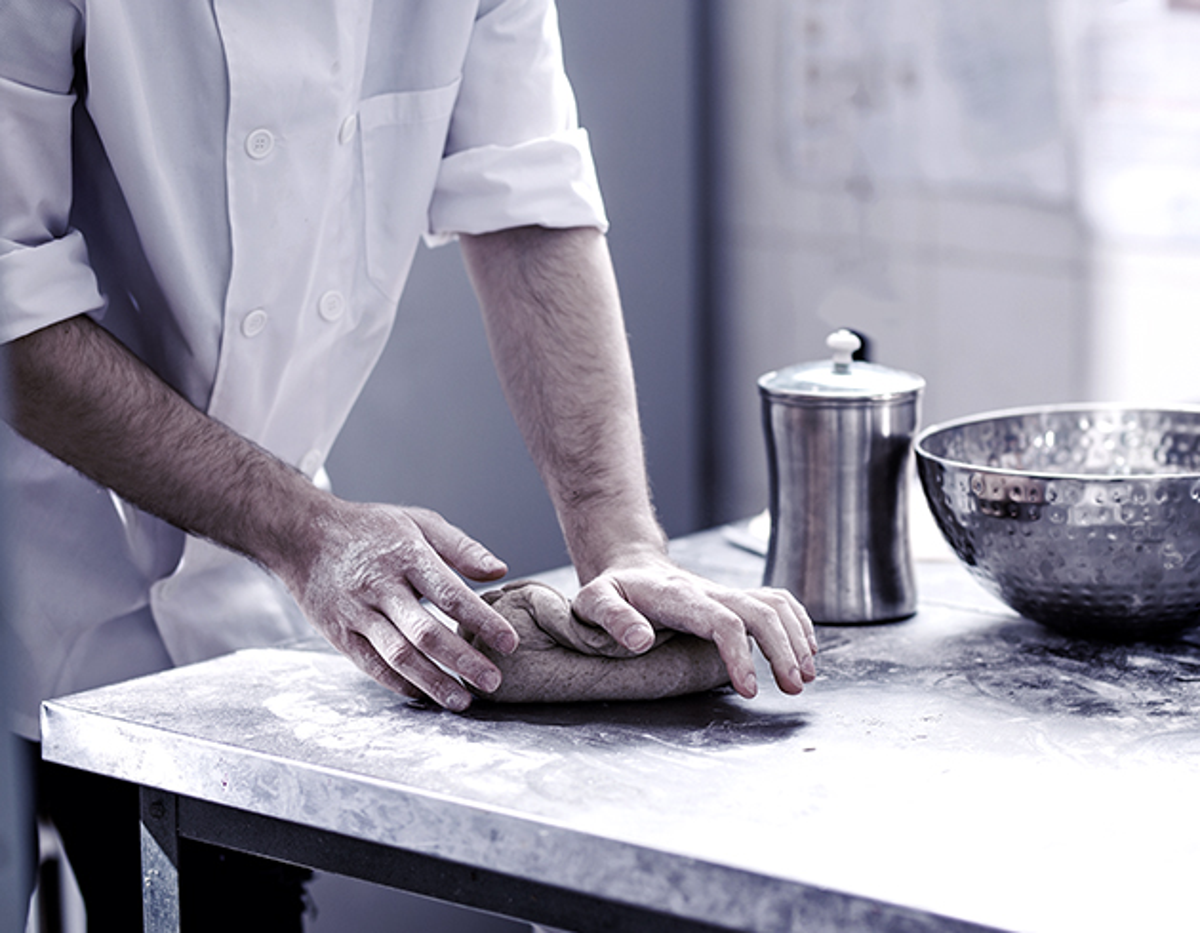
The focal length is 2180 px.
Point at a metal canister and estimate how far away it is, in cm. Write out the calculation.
Location: (842, 484)
Endpoints: (835, 336), (850, 621)
Apparent size = √((850 − 835)² + (621 − 336)²) = 285 px
Real size ≈ 20.9 cm
Depth = focal length × real size ÷ apparent size = 2180 × 20.9 ÷ 285 = 159.9 cm
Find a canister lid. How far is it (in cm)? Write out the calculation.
Location: (839, 377)
Endpoints: (759, 379), (919, 376)
Apparent size = √((919 − 759)² + (379 − 376)²) = 160 px
Real size ≈ 11.8 cm
Depth = focal length × real size ÷ apparent size = 2180 × 11.8 ÷ 160 = 160.8 cm
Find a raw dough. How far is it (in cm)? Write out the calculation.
Location: (589, 655)
Endpoints: (469, 636), (728, 680)
Apparent size = √((728 − 469)² + (680 − 636)²) = 263 px
Real size ≈ 16.9 cm
Depth = focal length × real size ÷ apparent size = 2180 × 16.9 ÷ 263 = 140.1 cm
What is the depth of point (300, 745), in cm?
134.1
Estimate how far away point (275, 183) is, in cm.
160.8
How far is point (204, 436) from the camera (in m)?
1.519
